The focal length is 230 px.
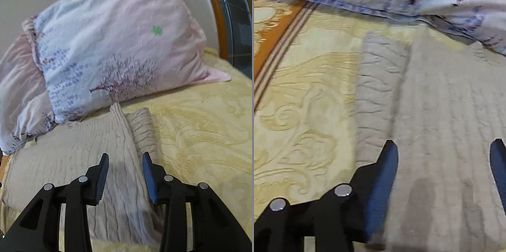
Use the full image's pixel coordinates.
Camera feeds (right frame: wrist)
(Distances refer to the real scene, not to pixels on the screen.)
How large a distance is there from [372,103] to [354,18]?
132mm

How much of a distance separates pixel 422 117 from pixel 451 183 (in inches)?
2.43

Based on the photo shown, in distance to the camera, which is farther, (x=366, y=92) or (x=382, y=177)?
(x=366, y=92)

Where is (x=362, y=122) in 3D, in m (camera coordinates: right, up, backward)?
(-0.013, 0.003, -0.178)

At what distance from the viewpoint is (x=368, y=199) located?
0.275 feet

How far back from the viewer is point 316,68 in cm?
20.6

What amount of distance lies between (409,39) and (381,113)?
12.2cm

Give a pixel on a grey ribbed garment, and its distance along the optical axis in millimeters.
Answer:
[483,115], 210 millimeters

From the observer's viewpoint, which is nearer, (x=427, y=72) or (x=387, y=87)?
(x=387, y=87)

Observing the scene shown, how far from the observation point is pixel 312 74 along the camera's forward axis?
0.20 metres

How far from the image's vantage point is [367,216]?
3.09 inches

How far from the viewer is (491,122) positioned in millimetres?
206

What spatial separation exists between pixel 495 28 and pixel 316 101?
9.55 inches

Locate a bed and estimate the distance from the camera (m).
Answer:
[268,107], 0.173 m

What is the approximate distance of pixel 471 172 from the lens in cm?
17.1

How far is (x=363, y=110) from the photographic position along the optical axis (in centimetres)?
18.3

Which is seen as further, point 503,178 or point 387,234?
point 387,234

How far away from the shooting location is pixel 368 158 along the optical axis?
162 mm

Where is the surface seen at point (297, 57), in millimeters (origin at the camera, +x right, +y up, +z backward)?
(-82, 61, -206)
